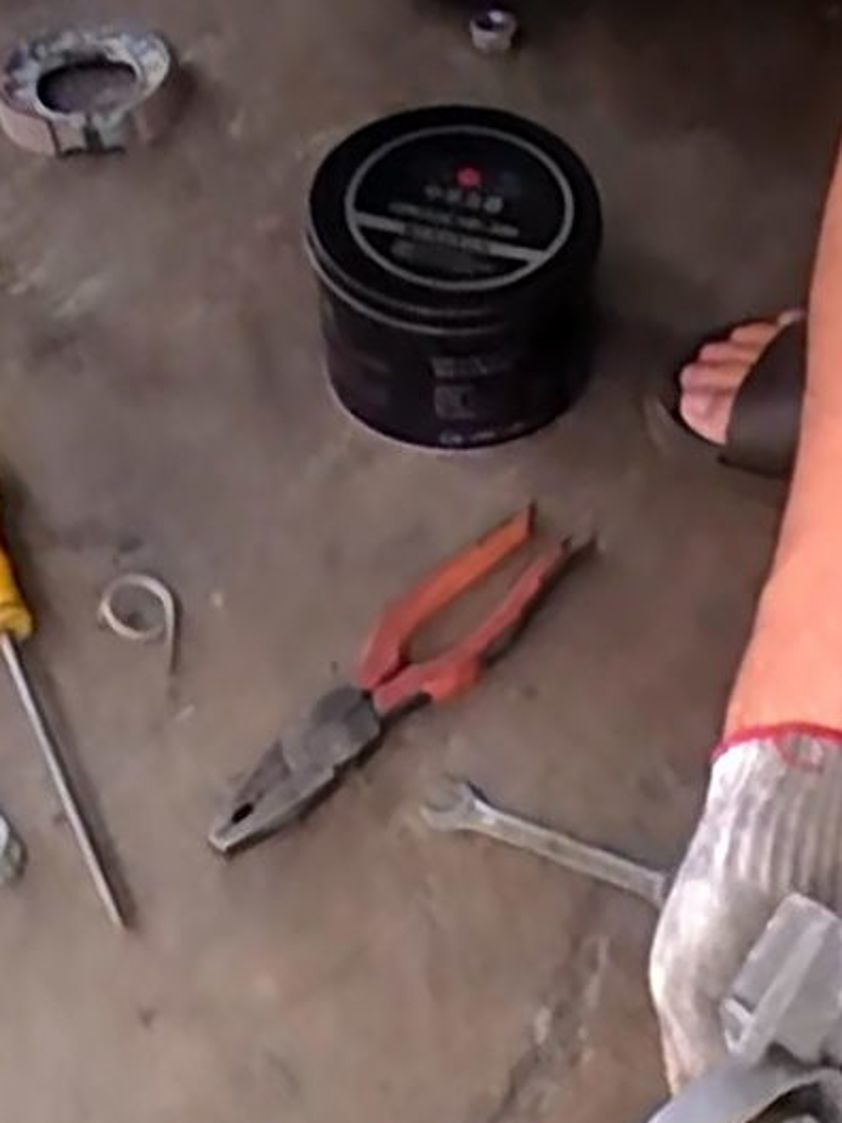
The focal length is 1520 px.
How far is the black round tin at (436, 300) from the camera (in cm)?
69.4
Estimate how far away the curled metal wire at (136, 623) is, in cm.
61.6
